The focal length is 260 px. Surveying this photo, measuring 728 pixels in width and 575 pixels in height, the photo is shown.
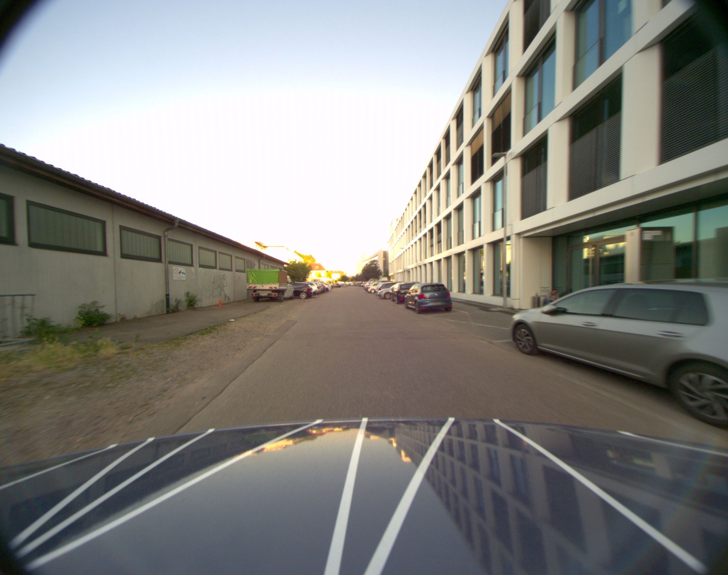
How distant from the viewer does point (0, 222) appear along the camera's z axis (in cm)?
519

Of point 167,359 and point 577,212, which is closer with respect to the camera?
point 167,359

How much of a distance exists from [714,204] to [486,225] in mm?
8436

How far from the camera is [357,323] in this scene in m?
10.1

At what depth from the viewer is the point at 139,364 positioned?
454cm

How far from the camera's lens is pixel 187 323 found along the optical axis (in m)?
8.75

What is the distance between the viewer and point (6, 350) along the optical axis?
4.19m

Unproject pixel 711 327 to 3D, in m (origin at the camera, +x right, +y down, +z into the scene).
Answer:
(3.58, 0.38, 2.65)

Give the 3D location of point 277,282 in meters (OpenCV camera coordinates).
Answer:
(-5.61, -0.52, 16.28)

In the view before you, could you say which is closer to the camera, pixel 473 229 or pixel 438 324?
pixel 438 324

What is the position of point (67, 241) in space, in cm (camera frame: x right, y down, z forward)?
(-756, -123, 648)

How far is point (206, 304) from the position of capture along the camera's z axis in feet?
43.3

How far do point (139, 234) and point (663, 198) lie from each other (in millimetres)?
14954

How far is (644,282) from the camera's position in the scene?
20.5 feet

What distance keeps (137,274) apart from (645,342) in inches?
492

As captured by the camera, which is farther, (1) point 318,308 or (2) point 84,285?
(1) point 318,308

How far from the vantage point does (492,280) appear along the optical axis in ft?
45.9

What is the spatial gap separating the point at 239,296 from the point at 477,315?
14.9m

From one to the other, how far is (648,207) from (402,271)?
4269cm

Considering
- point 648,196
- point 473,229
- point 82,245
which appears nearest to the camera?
point 648,196

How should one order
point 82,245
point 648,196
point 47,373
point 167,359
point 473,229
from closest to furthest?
point 47,373
point 167,359
point 648,196
point 82,245
point 473,229

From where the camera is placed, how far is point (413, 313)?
12.7 m

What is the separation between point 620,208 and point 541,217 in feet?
9.18
